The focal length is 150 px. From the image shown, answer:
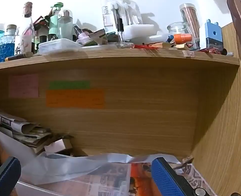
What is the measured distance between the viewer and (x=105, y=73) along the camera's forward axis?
473mm

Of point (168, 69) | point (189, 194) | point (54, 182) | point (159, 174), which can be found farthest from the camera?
point (168, 69)

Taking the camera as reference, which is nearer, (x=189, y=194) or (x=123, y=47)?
(x=189, y=194)

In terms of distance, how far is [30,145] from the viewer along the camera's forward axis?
0.387 meters

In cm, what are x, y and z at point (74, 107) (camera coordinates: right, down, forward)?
(-14.9, 3.1, 48.9)

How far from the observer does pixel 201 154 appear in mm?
407

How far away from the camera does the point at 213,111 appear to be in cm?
36.4

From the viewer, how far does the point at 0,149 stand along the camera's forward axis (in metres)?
0.329

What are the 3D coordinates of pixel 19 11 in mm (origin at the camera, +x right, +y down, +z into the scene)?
(-386, -380, 465)

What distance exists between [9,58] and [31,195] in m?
0.309

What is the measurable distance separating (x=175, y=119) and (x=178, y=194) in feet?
1.424

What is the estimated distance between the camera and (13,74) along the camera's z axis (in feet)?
1.538

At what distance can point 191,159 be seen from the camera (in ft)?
1.499

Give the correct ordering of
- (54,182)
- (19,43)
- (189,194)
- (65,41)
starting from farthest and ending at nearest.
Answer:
(54,182) > (19,43) > (65,41) > (189,194)

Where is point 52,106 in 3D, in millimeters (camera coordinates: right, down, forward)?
(-232, 26, 490)

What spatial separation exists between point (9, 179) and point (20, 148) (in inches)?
14.99

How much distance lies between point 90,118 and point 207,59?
1.259ft

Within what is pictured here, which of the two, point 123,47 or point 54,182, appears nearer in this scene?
point 123,47

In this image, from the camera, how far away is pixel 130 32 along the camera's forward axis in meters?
0.284

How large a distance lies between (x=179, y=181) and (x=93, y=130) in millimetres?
440

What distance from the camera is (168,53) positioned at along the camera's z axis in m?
0.253

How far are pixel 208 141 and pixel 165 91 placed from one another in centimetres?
20.1

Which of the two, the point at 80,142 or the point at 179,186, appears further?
the point at 80,142
